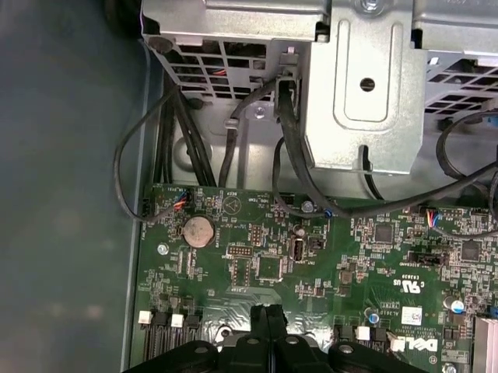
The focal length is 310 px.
The round coin battery near column 198, row 230 less wide than 0.9 centimeters? Format: JSON
Answer:
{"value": false}
Please report the distance between the lens and the perforated metal drive cage near column 366, row 102. In centimetres, please. Format: JSON
Answer:
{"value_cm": 12.5}
distance camera the round coin battery near column 198, row 230
In centimetres, please. Format: JSON
Answer:
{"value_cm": 20.2}
